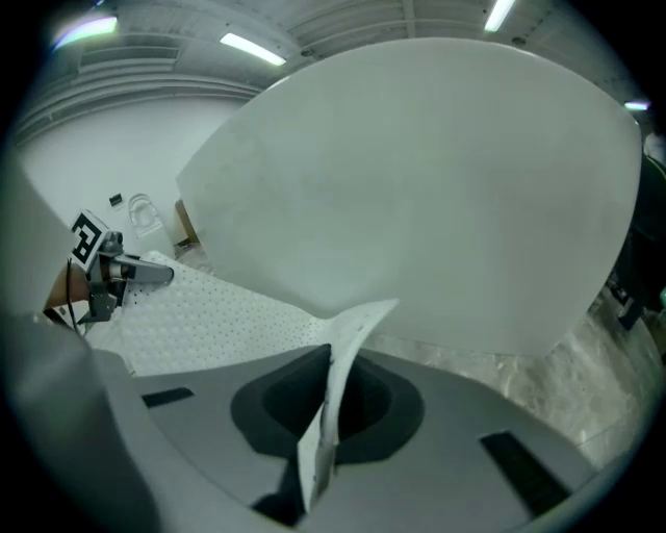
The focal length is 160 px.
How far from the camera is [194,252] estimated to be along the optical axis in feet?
4.91

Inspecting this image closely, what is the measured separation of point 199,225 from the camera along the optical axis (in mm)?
606
